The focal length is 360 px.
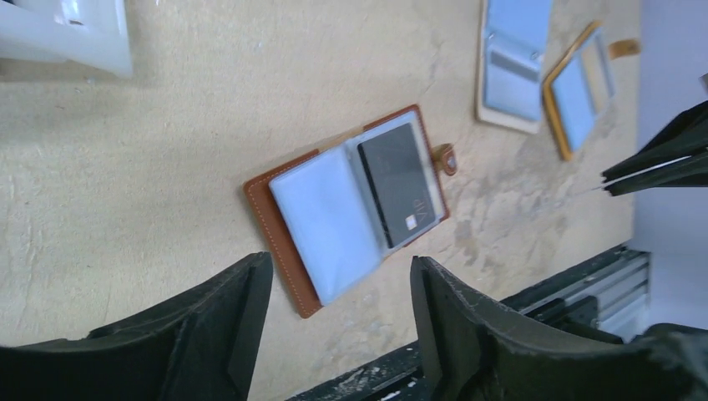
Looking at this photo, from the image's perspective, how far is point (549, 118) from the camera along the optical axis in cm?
40.8

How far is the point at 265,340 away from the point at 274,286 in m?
0.04

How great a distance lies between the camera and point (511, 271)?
15.46 inches

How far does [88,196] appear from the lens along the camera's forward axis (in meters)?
0.18

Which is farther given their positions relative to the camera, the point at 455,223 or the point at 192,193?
the point at 455,223

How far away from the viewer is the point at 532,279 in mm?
418

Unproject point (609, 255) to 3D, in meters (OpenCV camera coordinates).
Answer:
(0.382, 0.079, 0.542)

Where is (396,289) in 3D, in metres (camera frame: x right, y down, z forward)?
(0.031, 0.072, 0.301)

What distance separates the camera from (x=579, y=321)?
46.2 cm

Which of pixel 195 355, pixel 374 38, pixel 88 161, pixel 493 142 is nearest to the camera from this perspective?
pixel 195 355

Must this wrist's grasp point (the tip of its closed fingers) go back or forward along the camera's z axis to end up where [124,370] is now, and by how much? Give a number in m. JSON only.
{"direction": "back", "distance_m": 0.093}

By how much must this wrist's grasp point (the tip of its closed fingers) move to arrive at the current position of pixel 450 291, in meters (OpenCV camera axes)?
(0.033, 0.000, -0.050)

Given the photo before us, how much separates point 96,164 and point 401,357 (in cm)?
26.4

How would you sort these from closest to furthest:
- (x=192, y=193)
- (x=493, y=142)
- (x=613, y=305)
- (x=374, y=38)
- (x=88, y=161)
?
(x=88, y=161) → (x=192, y=193) → (x=374, y=38) → (x=493, y=142) → (x=613, y=305)

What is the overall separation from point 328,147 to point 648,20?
0.60 m

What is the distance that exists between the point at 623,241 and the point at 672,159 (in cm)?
44.4

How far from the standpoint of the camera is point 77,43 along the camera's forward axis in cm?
13.6

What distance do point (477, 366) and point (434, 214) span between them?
0.774 ft

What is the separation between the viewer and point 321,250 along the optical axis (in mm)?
243

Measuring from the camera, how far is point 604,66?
45.2 cm

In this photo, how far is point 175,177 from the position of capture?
20.1 centimetres

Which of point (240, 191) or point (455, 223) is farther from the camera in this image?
point (455, 223)

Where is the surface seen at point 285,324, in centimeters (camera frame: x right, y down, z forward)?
(-5.1, 8.3, 24.7)

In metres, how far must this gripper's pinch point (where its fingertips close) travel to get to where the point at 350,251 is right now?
0.11

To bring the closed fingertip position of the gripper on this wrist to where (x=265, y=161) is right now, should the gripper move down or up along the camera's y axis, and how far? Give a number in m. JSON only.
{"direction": "up", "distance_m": 0.051}

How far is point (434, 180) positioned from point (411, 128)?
50 millimetres

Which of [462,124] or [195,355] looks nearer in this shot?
[195,355]
